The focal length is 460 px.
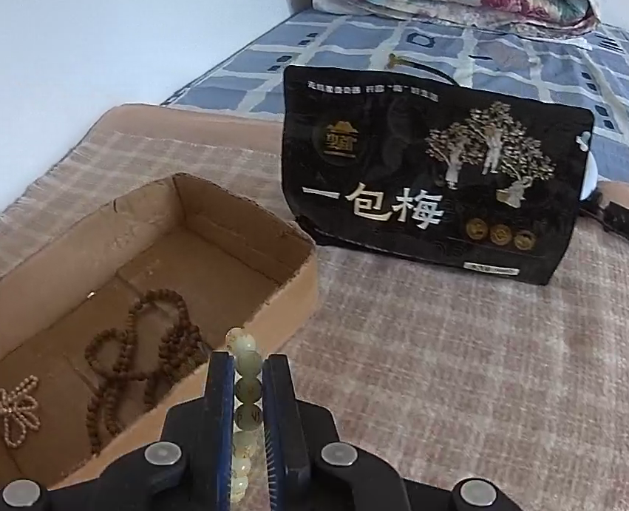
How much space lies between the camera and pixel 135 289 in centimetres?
35.5

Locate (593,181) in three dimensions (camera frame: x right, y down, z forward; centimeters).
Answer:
(30.8, -7.6, 42.6)

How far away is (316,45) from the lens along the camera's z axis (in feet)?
2.752

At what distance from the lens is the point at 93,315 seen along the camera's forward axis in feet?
1.104

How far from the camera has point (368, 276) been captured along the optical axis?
36.9cm

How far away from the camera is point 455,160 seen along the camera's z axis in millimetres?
322

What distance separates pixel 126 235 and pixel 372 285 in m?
0.212

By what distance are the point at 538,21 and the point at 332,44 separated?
0.503 m

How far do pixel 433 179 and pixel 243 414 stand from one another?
26.5cm

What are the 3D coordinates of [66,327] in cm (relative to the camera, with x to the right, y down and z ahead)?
(-19.9, 6.0, 32.7)

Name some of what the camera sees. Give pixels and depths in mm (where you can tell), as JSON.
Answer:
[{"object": "black snack bag", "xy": [436, 191], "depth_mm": 339}, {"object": "pale bead bracelet", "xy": [245, 398]}]

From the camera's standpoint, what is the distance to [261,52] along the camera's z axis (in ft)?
2.753

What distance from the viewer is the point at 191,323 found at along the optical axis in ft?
1.074

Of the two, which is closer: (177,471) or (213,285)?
(177,471)

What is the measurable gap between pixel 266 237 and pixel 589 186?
1.132 feet

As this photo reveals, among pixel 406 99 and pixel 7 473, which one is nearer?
pixel 7 473

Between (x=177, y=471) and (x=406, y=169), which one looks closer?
(x=177, y=471)

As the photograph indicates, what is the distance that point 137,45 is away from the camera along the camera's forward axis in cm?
60.7
